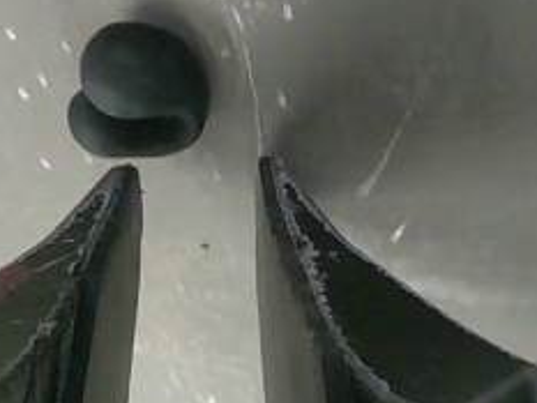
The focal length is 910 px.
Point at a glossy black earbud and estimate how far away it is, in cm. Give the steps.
Position in the image: (141, 104)
Opposite edges: (81, 90), (208, 90)
Apparent size = 208 - 81 = 127 px
Actual size ≈ 2.0 cm
Depth = focal length × actual size / apparent size = 910 × 2.0 / 127 = 14.3 cm
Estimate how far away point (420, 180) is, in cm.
13.6
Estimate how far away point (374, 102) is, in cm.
13.4
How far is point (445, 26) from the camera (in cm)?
12.2
